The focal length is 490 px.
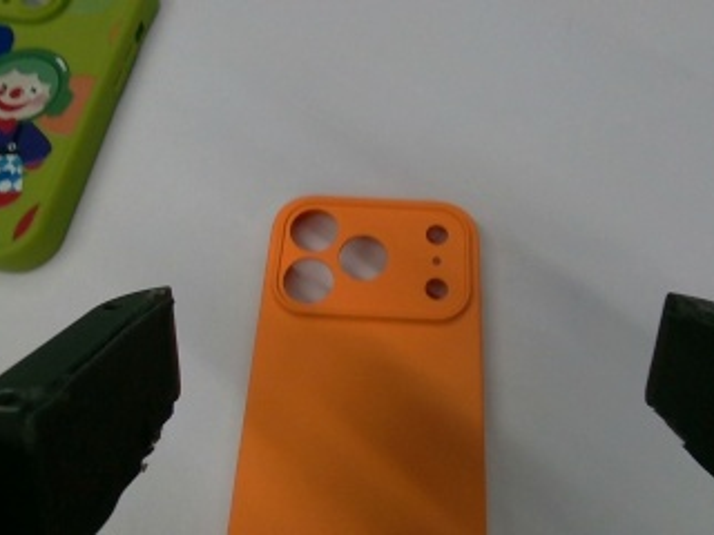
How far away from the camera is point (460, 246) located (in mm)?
169

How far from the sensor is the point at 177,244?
18.6cm

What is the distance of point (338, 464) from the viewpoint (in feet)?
0.478

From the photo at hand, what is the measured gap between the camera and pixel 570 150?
195mm

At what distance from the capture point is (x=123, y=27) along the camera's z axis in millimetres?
213

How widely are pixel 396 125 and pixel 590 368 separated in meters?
0.120

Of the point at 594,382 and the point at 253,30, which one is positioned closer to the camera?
the point at 594,382

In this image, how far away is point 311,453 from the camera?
147 mm

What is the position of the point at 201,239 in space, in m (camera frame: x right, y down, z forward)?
(-0.059, -0.011, 0.186)

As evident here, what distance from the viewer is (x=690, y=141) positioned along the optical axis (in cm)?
19.4

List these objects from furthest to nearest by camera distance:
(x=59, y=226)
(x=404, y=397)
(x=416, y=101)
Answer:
(x=416, y=101)
(x=59, y=226)
(x=404, y=397)

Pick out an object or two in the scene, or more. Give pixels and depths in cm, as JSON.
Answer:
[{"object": "orange phone case", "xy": [371, 368], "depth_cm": 15.6}]

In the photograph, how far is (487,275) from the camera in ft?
0.580

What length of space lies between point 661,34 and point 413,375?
0.194m

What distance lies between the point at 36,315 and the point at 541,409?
18.1cm

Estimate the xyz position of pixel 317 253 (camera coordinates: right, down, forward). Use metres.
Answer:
(-0.013, -0.005, 0.169)

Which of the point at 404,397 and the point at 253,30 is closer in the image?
the point at 404,397

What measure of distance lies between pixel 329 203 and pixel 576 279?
0.094 meters
